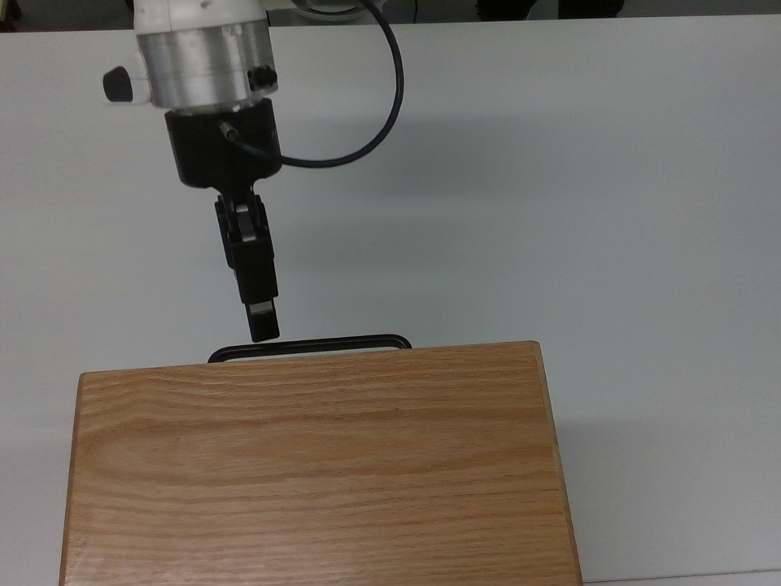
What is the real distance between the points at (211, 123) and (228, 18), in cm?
6.8
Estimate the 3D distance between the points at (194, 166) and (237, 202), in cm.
3.8
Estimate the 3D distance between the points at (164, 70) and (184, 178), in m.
0.08
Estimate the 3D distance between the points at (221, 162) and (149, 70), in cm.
7.5
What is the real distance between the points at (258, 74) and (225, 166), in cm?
6.5
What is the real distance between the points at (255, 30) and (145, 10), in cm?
7.0
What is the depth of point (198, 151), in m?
0.49
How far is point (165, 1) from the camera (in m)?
0.45
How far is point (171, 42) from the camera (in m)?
0.46
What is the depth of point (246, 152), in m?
0.50
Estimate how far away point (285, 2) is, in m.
0.54
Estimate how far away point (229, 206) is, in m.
0.51
